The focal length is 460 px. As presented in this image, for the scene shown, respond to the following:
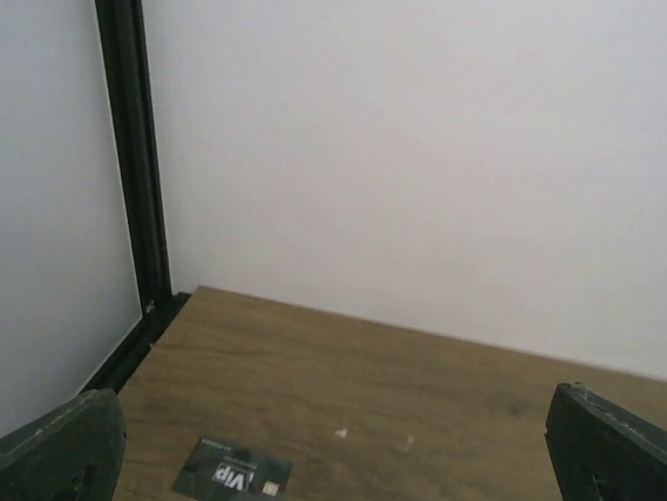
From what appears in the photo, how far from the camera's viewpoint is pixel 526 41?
0.368 meters

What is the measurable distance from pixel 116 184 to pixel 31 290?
0.452 ft

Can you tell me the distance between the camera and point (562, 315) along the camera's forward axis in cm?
50.5

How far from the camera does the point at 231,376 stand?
0.462 m

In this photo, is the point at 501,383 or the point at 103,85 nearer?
the point at 103,85

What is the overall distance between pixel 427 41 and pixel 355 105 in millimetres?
82

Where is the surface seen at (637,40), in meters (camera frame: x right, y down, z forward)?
(0.237, -0.163, 0.354)

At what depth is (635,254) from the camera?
0.450 meters

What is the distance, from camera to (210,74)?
17.09 inches

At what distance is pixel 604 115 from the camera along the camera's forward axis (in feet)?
1.271

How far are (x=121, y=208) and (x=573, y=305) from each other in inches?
19.57

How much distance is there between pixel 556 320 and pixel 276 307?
0.321 m

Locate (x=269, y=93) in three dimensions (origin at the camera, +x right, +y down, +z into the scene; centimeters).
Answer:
(-6.1, -14.9, 43.3)

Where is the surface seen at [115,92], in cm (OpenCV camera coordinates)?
(-20.3, -14.7, 42.3)

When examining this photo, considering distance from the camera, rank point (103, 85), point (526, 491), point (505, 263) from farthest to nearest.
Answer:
point (505, 263)
point (103, 85)
point (526, 491)

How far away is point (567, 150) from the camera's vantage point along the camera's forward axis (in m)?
0.409

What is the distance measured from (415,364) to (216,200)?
0.933 ft

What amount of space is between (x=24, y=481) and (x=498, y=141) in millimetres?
423

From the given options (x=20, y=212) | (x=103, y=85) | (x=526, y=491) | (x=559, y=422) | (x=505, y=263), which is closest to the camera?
(x=559, y=422)

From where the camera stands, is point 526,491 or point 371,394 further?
point 371,394

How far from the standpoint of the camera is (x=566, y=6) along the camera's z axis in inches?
13.78

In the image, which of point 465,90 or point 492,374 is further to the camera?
point 492,374

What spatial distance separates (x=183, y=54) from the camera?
1.405ft
